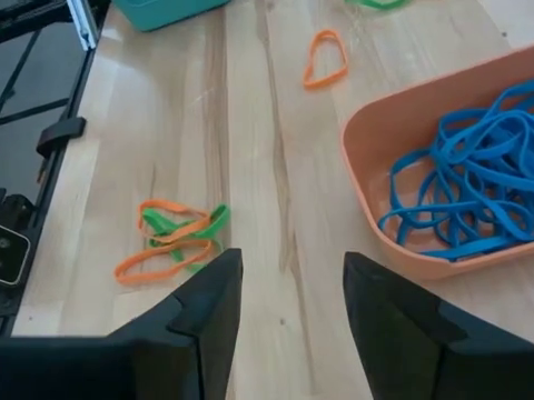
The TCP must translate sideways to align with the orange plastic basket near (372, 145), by 5.9 cm right.
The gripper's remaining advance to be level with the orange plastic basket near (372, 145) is 13.3 cm.
